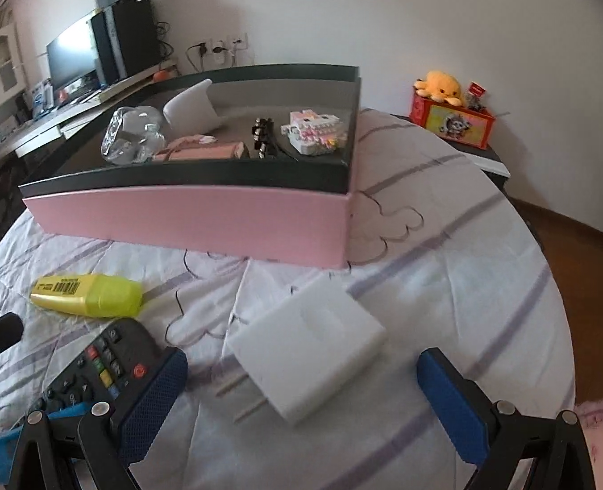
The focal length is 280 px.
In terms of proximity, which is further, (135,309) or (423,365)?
(135,309)

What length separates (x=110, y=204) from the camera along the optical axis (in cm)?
13.2

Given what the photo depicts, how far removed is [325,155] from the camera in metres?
0.198

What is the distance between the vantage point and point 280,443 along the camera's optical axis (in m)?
0.081

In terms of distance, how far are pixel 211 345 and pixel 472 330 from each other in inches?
4.73

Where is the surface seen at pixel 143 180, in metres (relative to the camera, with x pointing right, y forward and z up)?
(-0.077, 0.116, 0.033)

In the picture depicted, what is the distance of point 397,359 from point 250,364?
0.195ft

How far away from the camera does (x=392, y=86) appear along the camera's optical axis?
39.35 inches

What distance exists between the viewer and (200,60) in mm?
1001

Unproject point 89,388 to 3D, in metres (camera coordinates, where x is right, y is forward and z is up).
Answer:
(-0.096, 0.083, -0.061)

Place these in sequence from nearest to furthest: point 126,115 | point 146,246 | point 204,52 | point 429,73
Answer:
point 146,246
point 126,115
point 429,73
point 204,52

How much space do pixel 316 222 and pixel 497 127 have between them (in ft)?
4.568

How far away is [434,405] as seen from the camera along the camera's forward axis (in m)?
0.079

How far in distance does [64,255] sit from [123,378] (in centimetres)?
13.3

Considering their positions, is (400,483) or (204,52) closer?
(400,483)

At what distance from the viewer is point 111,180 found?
12.0 centimetres

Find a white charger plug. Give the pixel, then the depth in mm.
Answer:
(306,350), 88 mm

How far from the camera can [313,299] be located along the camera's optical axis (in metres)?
0.102
